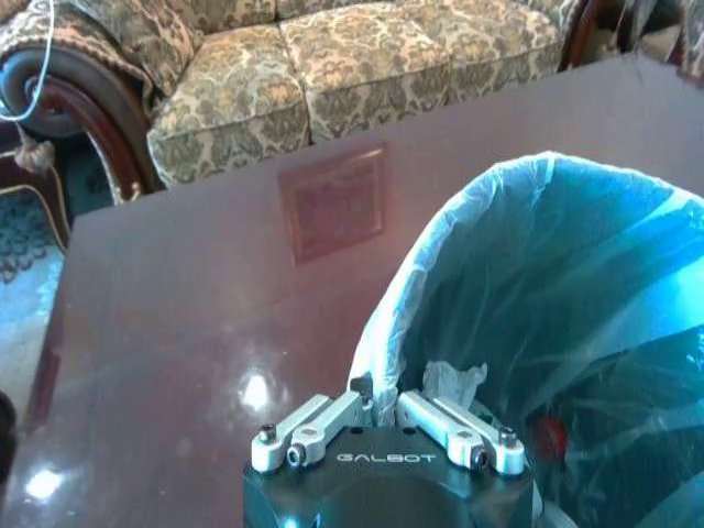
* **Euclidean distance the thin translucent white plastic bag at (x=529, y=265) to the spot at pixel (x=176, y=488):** 18.0 inches
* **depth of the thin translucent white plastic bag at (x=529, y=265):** 11.3 inches
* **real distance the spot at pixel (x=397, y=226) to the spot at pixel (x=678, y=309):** 20.0 inches
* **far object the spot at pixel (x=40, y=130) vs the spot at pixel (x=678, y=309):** the spot at pixel (x=40, y=130)
